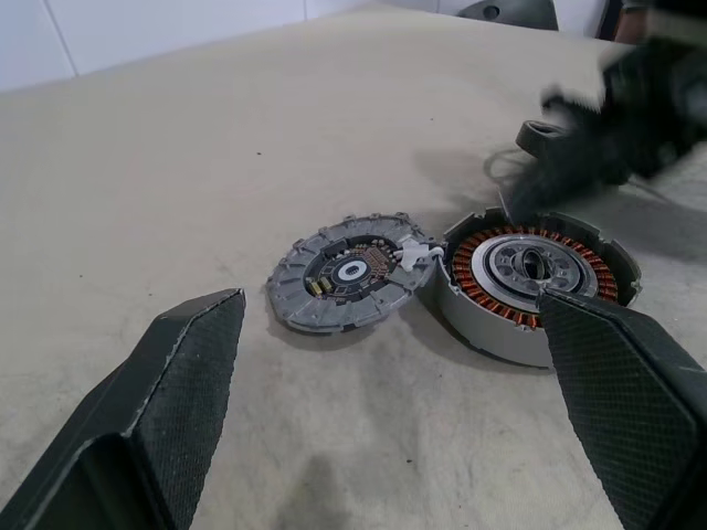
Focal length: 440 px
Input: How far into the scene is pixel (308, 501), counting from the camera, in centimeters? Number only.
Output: 15.8
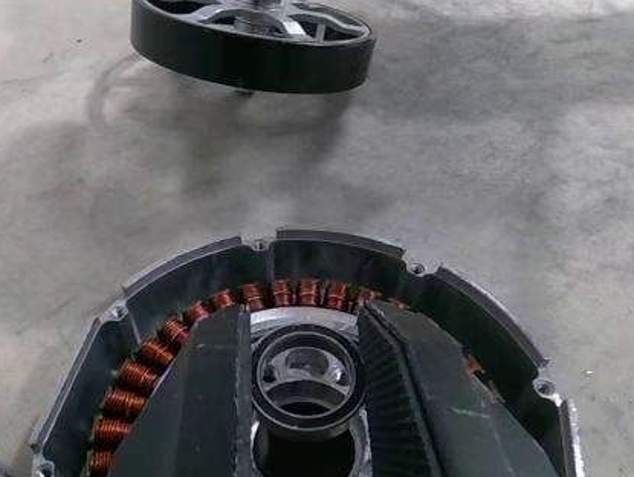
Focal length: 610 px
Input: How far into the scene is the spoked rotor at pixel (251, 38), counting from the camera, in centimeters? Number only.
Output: 17.6
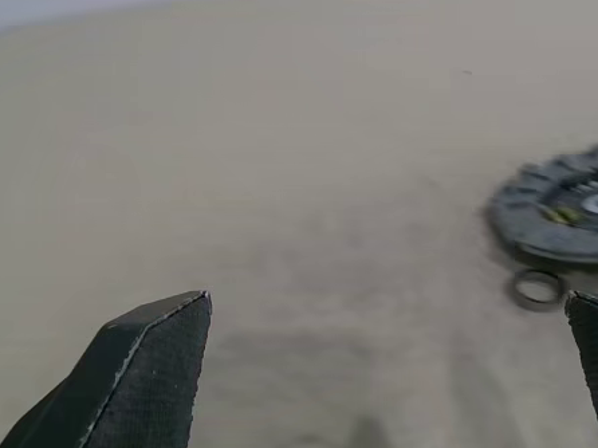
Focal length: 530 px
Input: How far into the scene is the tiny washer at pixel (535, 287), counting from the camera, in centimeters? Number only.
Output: 18.9
